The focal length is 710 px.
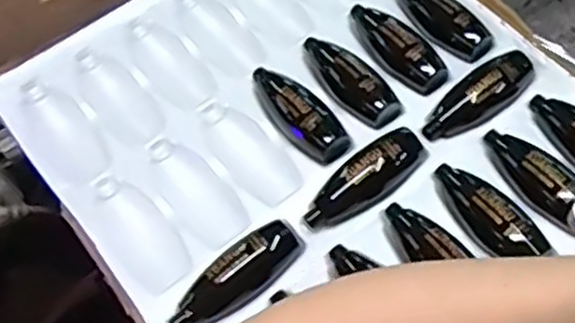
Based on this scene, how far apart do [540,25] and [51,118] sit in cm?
43.3

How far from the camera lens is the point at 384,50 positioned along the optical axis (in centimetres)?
63.0

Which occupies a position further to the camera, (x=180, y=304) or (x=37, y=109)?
(x=37, y=109)

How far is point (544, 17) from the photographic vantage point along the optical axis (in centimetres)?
63.3

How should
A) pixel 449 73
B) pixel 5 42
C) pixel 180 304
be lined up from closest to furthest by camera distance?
pixel 180 304 < pixel 449 73 < pixel 5 42

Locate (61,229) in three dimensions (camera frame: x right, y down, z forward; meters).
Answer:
(-0.473, 0.145, 1.575)

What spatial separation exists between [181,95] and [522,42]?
11.29 inches

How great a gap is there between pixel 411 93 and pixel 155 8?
0.819 ft

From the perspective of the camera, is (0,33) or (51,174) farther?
(0,33)

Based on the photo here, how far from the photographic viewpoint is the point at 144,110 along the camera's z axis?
606mm

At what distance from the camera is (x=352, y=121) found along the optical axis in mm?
559

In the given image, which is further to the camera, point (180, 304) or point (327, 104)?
point (327, 104)

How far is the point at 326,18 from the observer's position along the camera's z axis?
24.42 inches

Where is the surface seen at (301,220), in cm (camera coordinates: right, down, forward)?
(1.2, 4.4, 52.6)

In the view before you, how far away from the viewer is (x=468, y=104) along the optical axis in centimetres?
54.6

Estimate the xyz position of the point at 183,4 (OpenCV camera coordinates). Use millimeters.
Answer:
(-92, -142, 663)

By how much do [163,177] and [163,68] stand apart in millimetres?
104

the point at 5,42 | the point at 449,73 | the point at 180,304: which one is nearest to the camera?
the point at 180,304

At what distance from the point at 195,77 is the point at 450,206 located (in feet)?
0.785

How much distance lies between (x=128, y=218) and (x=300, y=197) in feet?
0.441

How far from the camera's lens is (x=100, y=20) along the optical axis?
0.640 metres

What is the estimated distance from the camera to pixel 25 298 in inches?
60.50

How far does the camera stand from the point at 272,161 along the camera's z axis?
559 mm
